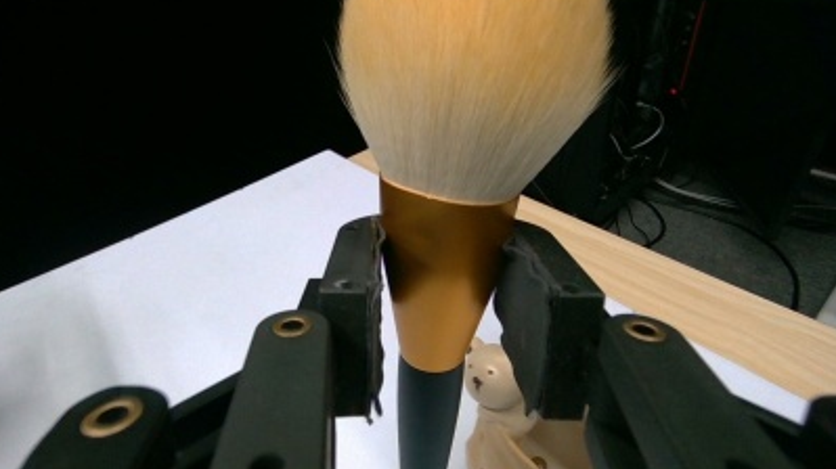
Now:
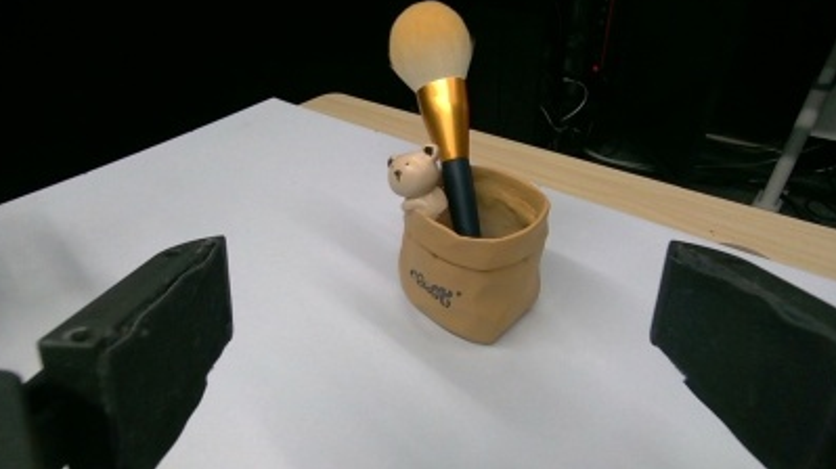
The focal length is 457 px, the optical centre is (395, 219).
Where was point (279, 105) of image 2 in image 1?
[333, 160]
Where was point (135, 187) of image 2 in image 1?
[179, 263]
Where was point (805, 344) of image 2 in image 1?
on the gripper
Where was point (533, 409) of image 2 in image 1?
out of view
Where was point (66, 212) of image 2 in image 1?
[108, 290]
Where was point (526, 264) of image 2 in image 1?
out of view
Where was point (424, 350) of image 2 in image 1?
out of view
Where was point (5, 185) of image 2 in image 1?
[61, 229]
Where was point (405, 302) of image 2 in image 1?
out of view
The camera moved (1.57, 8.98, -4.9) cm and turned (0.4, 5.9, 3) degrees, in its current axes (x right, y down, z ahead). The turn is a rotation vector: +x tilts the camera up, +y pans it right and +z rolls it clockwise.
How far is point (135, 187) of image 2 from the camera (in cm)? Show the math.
In image 1: (179, 263)
Lens distortion: small
Corrected for the turn = (179, 263) rotated by (-0.4, -5.9, -3) degrees = (121, 282)
Parallax in y = 282 - 187 = 95 px
Pixels from centre = 282 - 219 = 63 px
Depth = (focal length · move down - pixels from centre · move ahead) / parallax = (457 · 8.98 - 63 · (-4.9)) / 95 = (4103.86 - (-308.7)) / 95 = 4412.56 / 95 = 46.4 cm
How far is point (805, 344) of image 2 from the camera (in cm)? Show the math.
In image 1: it moves with the camera, so can't triangulate
Estimated depth ≈ 6.0 cm
